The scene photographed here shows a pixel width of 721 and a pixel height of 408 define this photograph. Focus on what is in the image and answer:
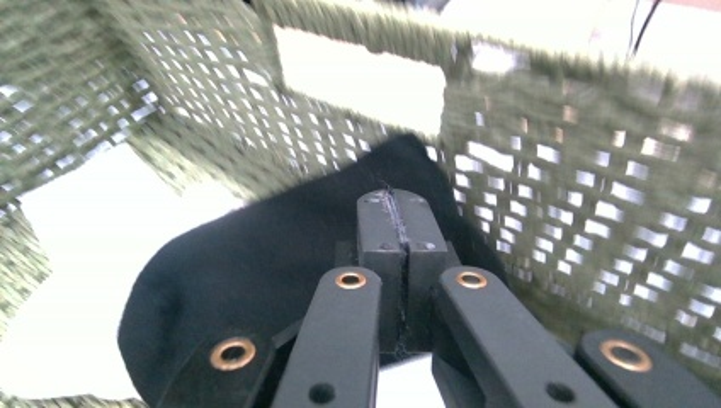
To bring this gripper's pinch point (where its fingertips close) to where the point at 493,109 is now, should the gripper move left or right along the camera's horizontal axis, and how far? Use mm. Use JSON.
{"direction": "right", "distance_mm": 37}

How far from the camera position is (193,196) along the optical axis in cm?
22.5

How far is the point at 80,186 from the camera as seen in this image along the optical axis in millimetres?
228

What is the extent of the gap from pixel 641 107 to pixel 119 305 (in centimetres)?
22.3

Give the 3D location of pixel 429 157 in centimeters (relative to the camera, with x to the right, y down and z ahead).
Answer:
(2.9, -1.9, 15.4)

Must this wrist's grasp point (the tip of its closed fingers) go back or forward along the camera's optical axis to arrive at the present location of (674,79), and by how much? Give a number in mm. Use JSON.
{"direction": "back", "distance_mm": 22}

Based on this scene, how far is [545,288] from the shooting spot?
178 millimetres

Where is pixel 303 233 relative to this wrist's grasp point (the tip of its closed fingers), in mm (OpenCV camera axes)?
(-32, 6, 41)

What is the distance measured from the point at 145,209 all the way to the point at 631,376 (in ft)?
0.773

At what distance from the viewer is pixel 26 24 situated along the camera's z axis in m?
0.200

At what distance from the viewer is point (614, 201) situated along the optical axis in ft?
0.408

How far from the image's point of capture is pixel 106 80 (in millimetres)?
242

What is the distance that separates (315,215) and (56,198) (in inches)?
7.09

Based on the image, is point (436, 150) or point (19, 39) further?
point (19, 39)

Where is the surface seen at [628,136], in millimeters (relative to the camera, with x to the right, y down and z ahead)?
(78, -19, 106)

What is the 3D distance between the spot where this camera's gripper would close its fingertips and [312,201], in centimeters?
5.1

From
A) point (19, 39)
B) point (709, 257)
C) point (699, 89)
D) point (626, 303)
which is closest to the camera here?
point (699, 89)

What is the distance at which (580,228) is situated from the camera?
0.464ft

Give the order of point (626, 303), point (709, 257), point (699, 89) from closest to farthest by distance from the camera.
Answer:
point (699, 89) < point (709, 257) < point (626, 303)

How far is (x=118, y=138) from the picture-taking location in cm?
26.2

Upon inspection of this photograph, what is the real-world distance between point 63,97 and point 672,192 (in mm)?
307

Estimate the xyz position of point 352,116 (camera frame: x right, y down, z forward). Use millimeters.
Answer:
(-3, -40, 168)

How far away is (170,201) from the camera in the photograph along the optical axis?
0.222m

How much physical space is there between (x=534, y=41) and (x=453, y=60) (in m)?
0.024

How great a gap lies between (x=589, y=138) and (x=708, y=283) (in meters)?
0.070

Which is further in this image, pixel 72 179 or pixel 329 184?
pixel 72 179

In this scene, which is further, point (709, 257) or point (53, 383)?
point (53, 383)
